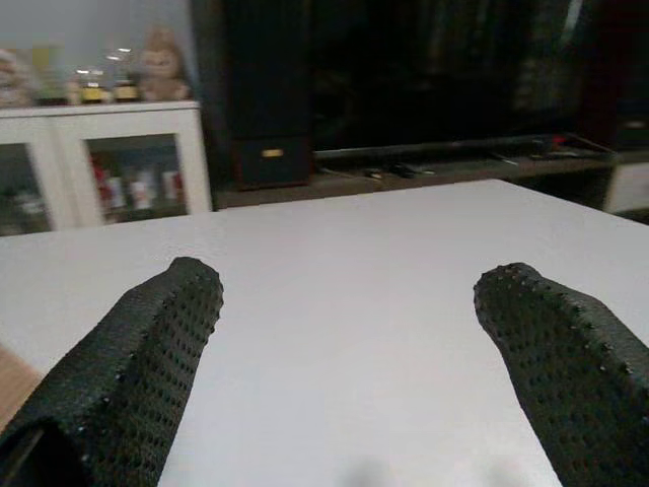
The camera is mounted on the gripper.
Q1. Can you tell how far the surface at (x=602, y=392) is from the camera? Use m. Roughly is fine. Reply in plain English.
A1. Somewhere near 0.06 m.

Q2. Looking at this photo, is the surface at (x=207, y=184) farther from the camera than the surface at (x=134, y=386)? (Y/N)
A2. Y

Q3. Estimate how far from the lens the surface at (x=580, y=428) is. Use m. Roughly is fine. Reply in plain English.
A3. The depth is 0.07 m.

